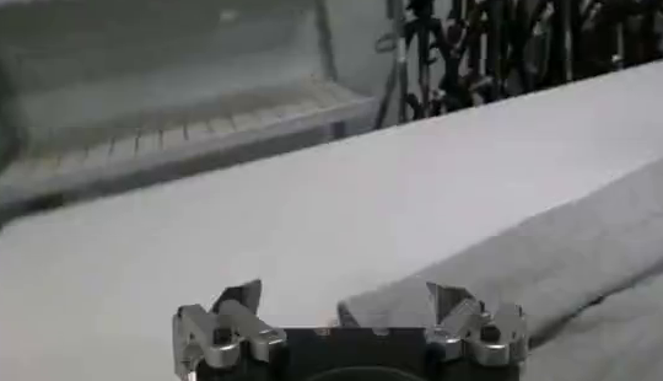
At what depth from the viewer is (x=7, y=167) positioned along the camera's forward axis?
0.925 m

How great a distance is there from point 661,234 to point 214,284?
37.7 cm

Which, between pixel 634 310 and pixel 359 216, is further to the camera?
pixel 359 216

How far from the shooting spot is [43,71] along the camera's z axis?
42.03 inches

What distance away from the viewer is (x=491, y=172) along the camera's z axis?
48.0 centimetres

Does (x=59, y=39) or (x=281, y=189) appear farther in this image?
(x=59, y=39)

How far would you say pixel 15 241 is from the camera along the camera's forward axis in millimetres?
459

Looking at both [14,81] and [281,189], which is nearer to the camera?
[281,189]

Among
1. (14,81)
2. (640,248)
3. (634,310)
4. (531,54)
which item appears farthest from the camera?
(531,54)

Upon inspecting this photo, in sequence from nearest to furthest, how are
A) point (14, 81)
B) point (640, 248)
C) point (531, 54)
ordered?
point (640, 248)
point (14, 81)
point (531, 54)

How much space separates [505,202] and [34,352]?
17.15 inches

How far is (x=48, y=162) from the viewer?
91.8 cm

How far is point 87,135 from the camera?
1.069 metres

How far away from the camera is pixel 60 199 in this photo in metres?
1.165

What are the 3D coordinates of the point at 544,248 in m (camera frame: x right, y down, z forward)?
(0.178, 0.049, 0.343)

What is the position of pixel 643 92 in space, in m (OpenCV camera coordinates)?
(0.509, -0.159, 0.671)

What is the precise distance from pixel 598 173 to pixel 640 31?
129.2 cm

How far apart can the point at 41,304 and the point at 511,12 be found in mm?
1474

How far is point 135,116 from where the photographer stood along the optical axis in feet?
3.868

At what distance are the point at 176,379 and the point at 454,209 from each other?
11.60 inches

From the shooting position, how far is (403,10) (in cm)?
89.0

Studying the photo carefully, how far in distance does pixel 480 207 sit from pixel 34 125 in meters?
1.213

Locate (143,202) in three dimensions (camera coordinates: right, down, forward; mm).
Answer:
(-244, 15, 516)
